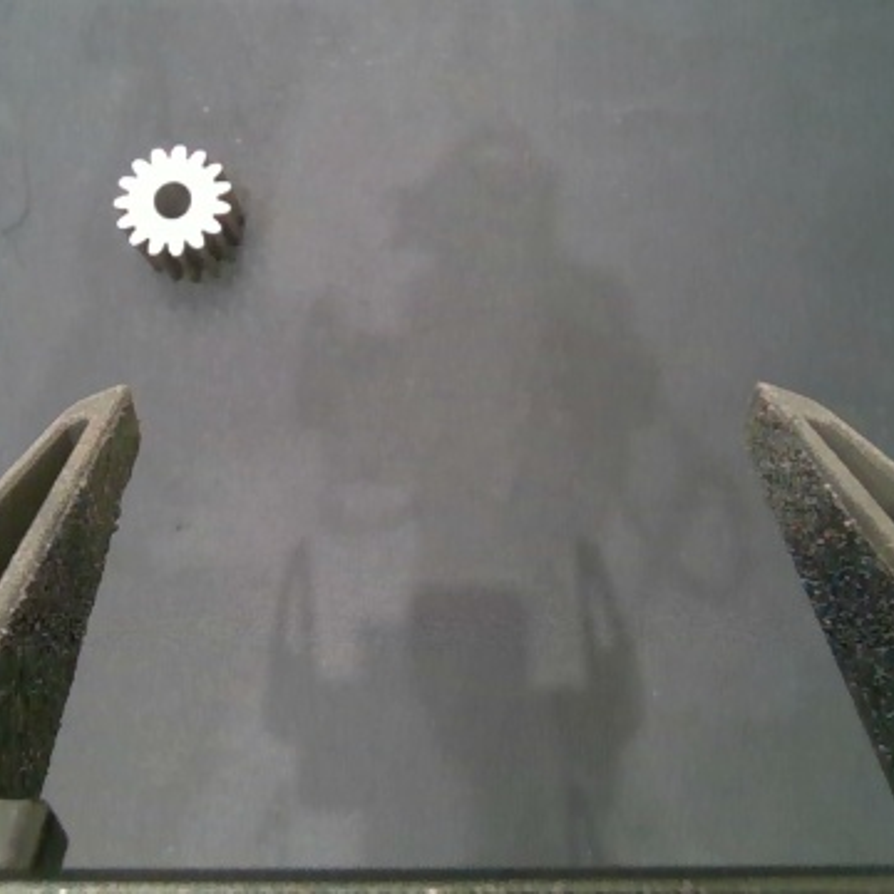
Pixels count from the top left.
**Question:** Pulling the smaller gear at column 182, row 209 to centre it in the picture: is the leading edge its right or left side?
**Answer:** right

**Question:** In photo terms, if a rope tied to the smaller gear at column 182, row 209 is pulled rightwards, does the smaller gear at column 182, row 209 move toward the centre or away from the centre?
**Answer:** toward the centre

